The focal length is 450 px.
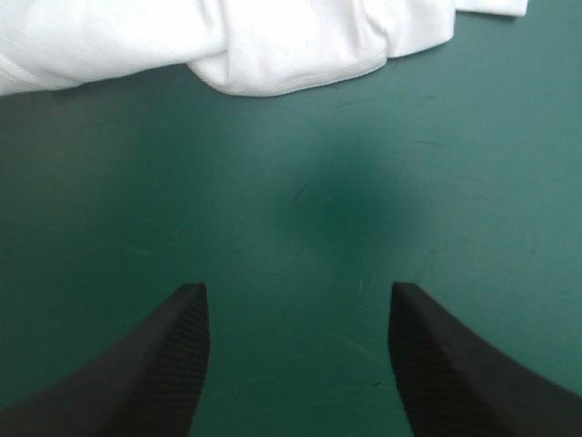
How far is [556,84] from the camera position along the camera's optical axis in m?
0.207

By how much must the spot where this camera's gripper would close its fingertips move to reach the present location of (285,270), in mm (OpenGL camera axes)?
(-4, -6, -111)

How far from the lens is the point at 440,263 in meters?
0.223

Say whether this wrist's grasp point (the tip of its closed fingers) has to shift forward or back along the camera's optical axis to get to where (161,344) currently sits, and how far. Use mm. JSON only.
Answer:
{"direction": "back", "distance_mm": 35}

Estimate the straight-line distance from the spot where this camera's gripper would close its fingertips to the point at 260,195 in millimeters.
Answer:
114

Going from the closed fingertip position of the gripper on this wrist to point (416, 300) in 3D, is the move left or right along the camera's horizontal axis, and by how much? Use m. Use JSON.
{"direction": "right", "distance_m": 0.028}

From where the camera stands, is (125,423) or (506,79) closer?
(125,423)

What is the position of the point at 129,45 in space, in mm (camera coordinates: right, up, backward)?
(-70, 66, -197)

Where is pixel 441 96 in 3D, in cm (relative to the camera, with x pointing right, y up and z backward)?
(7.1, 4.7, -21.4)

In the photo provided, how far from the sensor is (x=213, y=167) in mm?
232

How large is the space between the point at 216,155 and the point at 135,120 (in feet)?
0.151

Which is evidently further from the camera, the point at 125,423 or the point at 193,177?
the point at 193,177

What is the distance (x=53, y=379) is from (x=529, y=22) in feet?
1.011

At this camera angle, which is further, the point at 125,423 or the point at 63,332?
the point at 63,332

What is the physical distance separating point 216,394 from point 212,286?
6.0cm

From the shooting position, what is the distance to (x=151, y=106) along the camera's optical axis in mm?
232

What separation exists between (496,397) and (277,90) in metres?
0.177

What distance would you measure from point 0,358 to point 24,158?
11.6cm

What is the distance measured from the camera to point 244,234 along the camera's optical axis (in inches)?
9.20

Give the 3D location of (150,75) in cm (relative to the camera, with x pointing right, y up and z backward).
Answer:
(-7.2, 6.2, -23.0)

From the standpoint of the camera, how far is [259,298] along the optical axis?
237mm

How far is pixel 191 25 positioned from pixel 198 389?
16.0cm

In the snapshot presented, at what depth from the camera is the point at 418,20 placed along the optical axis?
21.0 centimetres

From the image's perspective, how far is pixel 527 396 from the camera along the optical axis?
0.069 meters

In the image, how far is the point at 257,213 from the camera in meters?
0.232
